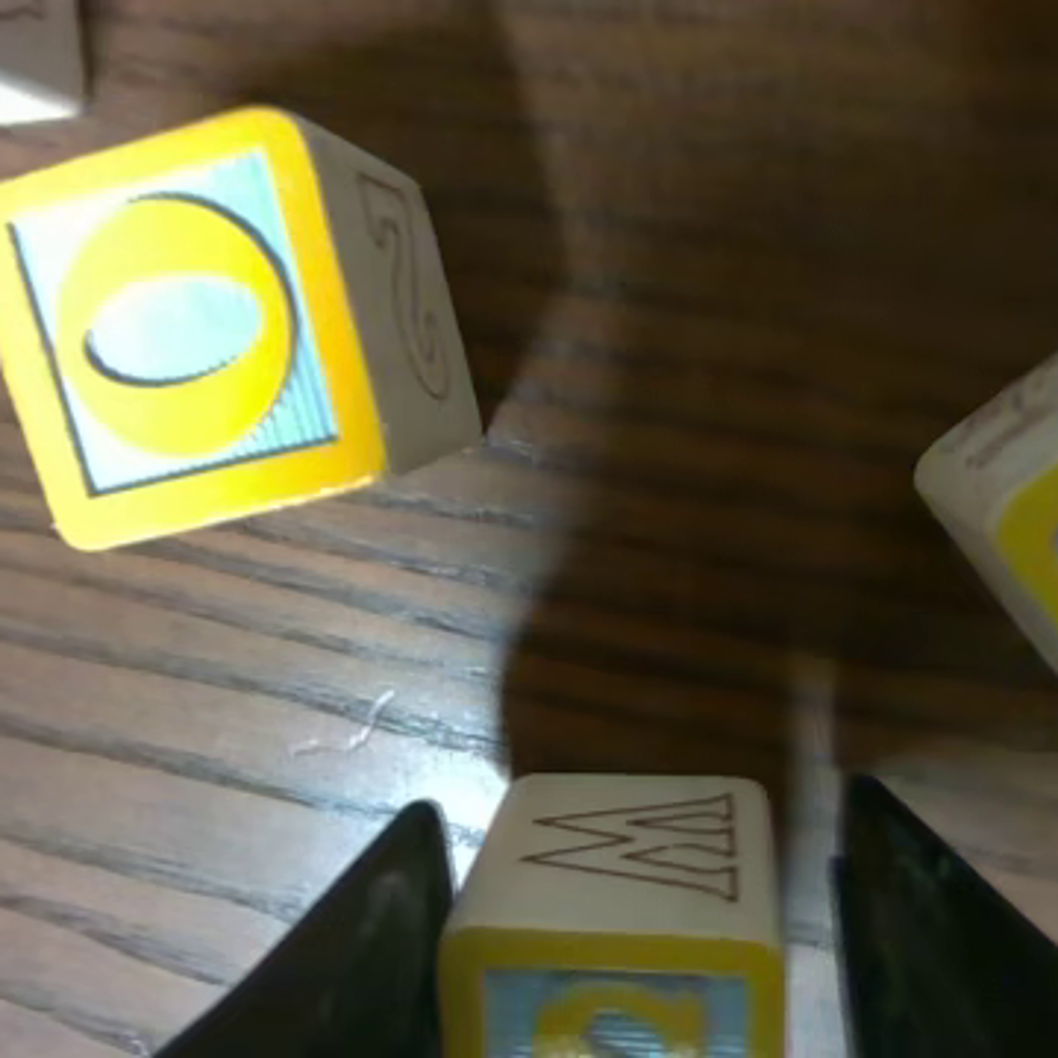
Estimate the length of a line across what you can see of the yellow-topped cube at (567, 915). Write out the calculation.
Physical span ≈ 2.7 cm
Edge pixels: (451, 915), (780, 915)
Apparent span = 780 - 451 = 329 px
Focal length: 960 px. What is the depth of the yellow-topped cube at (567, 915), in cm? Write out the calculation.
Depth = focal length × physical span / apparent span = 960 × 2.7 / 329 = 7.9 cm
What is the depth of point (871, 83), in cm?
9.3
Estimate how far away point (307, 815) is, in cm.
11.4
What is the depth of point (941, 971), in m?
0.066
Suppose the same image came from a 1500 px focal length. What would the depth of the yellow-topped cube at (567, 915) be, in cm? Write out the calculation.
Depth = focal length × physical span / apparent span = 1500 × 2.7 / 329 = 12.3 cm
